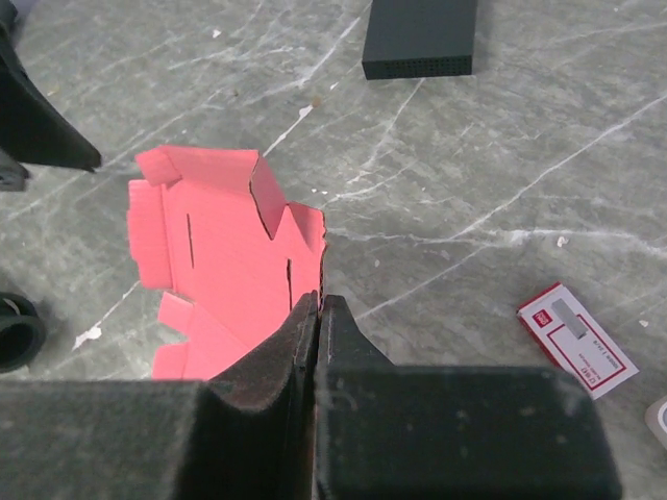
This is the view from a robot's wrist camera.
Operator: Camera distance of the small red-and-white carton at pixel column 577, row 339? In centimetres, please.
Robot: 29.5 centimetres.
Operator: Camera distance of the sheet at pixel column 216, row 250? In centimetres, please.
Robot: 24.1 centimetres.
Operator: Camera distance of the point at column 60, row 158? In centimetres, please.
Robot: 33.6 centimetres.
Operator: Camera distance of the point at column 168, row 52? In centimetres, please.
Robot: 53.8 centimetres.
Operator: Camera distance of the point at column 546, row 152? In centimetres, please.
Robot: 36.3 centimetres.
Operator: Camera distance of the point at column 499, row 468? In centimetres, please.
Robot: 2.9 centimetres.
